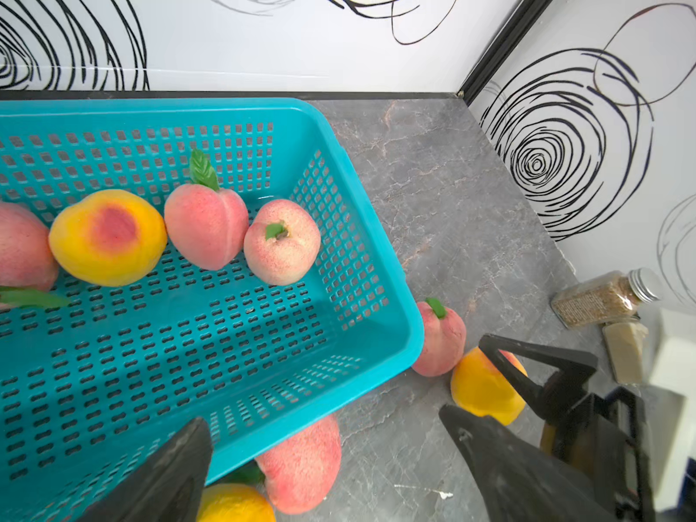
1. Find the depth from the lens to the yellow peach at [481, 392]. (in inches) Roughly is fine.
12 in.
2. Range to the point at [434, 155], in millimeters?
524 mm.
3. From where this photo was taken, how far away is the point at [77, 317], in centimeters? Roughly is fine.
24 cm.
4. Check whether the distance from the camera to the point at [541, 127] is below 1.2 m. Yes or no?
Yes.
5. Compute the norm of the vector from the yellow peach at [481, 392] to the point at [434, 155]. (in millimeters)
375 mm.
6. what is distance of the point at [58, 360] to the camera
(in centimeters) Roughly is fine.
23 cm.
